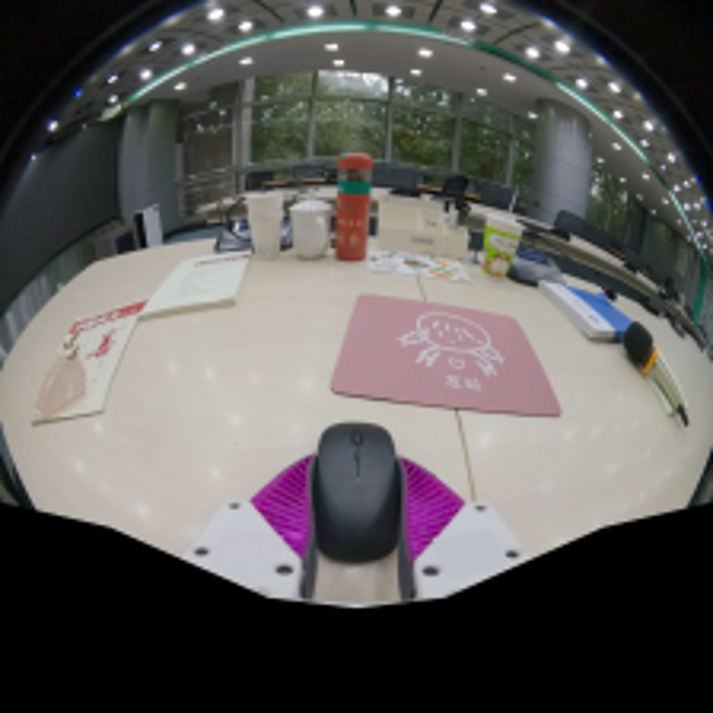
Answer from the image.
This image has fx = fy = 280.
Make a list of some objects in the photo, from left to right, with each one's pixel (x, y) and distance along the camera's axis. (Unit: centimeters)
- white notebook: [205, 281], 43.3 cm
- white ceramic mug: [310, 221], 48.4 cm
- red bottle: [354, 173], 43.6 cm
- colorful sticker sheet: [383, 262], 54.5 cm
- pink mouse pad: [415, 351], 31.7 cm

